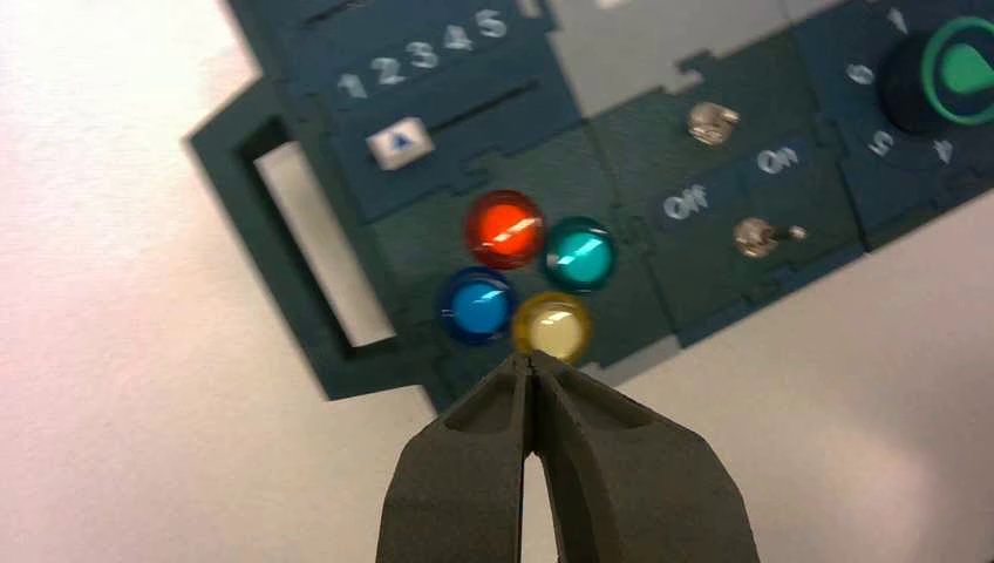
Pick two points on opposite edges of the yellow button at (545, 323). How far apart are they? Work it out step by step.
Physical size ~ 3.4 cm
Edges: (513, 316), (591, 333)
Size in pixels = sqrt((591 - 513)**2 + (333 - 316)**2) = 80 px
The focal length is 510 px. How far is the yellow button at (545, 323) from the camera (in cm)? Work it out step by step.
Depth = focal length * physical size / size in pixels = 510 * 3.4 / 80 = 21.7 cm
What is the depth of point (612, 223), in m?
0.217
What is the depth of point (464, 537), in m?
0.069
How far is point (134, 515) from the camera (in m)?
0.287
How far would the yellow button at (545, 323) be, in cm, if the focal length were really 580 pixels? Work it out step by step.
Depth = focal length * physical size / size in pixels = 580 * 3.4 / 80 = 24.6 cm
